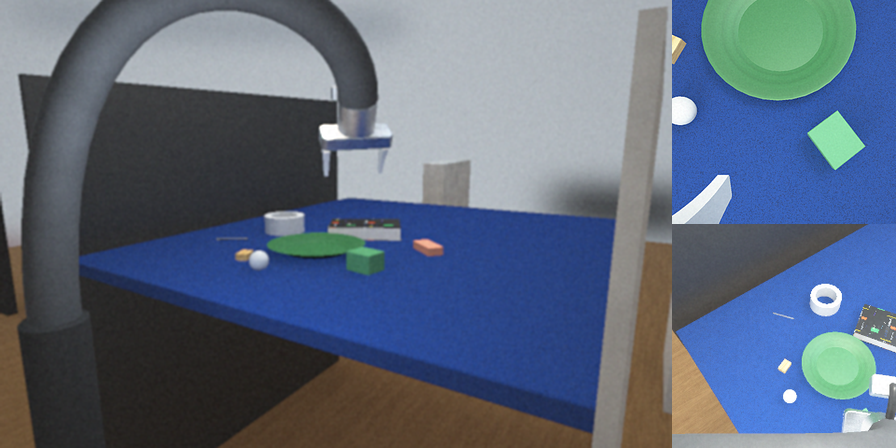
Between the block at (835, 140) and the plate at (778, 37), the greater distance from the camera belongs to the plate.
Looking through the camera, the ball at (680, 110) is about 32.0 centimetres away.
Measured from the camera, the spot at (710, 41) is 35.6 centimetres away.
In camera coordinates, the spot at (799, 86) has a depth of 33.1 centimetres.
From the viewpoint of this photo, the spot at (853, 129) is 32.6 centimetres away.
The real-world distance between the block at (835, 140) and the ball at (680, 110) is approximately 20.9 centimetres.
The distance from the camera to the spot at (831, 68) is 32.9 centimetres.
Depth-wise, of the spot at (816, 207) and the spot at (722, 6), the nearer is the spot at (816, 207).
